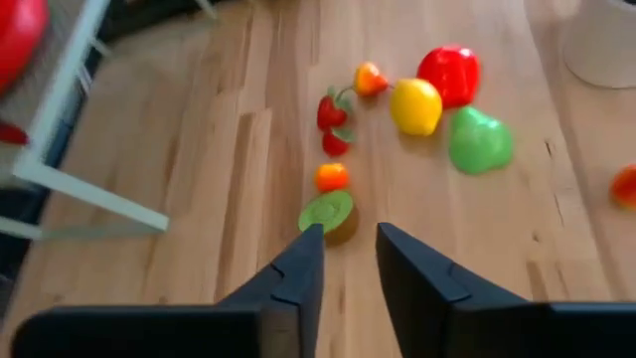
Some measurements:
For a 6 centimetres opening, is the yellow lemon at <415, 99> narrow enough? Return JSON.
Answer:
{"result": true}
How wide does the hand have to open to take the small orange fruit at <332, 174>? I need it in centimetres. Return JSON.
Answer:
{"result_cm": 2.8}
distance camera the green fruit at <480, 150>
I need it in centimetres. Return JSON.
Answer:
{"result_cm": 25.4}
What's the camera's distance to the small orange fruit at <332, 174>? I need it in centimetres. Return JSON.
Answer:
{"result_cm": 28.2}
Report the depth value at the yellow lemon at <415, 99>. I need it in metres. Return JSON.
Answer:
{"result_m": 0.269}
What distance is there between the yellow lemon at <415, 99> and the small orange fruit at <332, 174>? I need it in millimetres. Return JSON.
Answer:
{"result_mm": 94}
